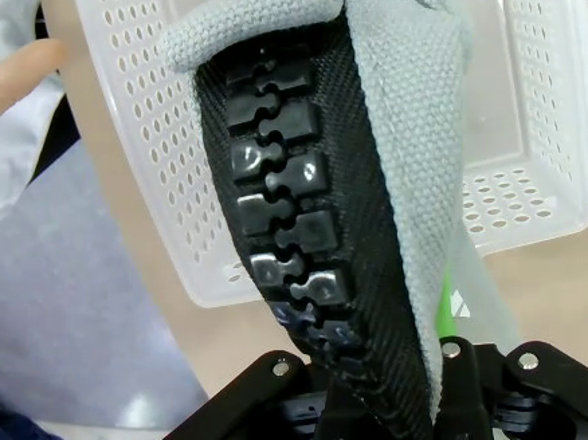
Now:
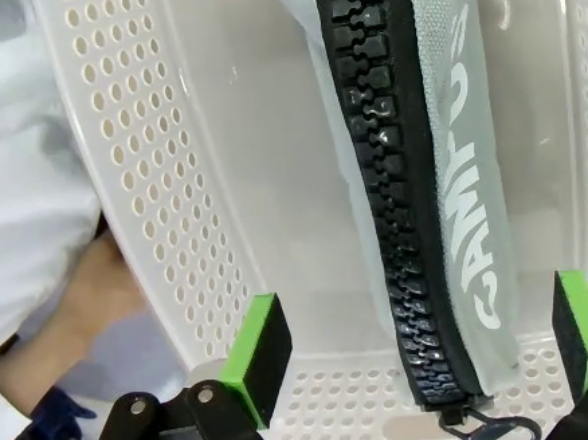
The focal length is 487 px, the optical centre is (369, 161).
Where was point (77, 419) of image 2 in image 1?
out of view
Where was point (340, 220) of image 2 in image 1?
hidden
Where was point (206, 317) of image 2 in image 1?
[152, 126]
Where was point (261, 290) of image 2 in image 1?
hidden
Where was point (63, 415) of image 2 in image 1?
out of view
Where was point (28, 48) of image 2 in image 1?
out of view
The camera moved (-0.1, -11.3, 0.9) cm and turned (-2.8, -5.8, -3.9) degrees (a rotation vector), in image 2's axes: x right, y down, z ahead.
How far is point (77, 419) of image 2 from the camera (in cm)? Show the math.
In image 1: out of view, so can't triangulate
Depth: about 210.0 cm
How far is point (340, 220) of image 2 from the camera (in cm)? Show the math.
In image 1: hidden, so can't triangulate
Depth: about 25.2 cm
